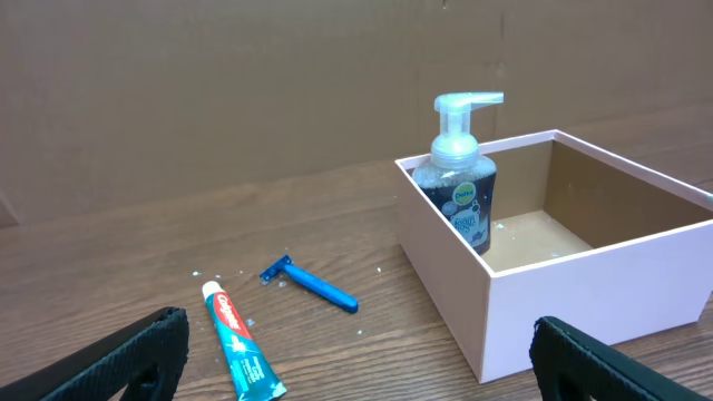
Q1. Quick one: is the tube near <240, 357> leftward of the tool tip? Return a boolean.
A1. True

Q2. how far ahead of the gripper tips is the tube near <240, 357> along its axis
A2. 5.1 inches

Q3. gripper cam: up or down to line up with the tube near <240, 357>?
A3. Down

